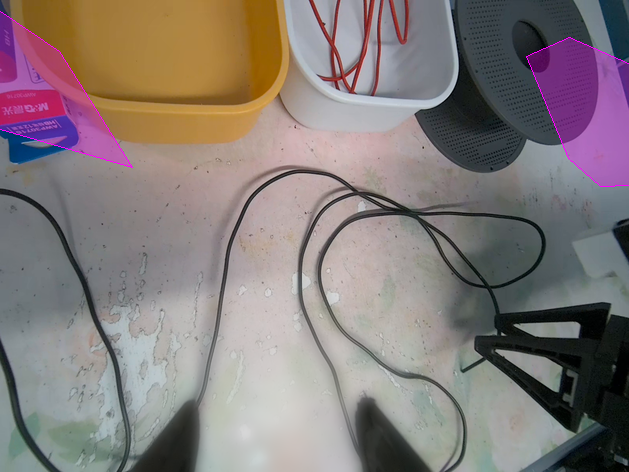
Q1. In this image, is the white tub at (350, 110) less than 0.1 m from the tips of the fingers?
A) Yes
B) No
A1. B

